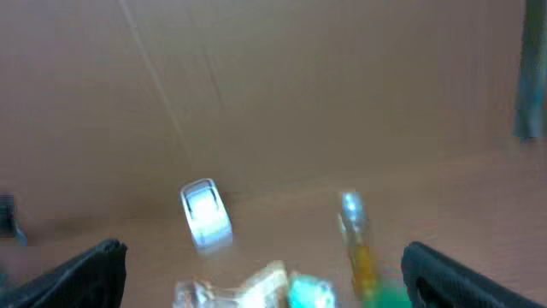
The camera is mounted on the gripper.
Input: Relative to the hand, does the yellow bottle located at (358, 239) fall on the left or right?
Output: Right.
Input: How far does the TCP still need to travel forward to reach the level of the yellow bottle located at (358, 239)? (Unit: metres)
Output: 0.236 m.
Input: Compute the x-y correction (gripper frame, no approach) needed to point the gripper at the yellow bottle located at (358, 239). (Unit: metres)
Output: Right: 0.123 m; down: 0.205 m.
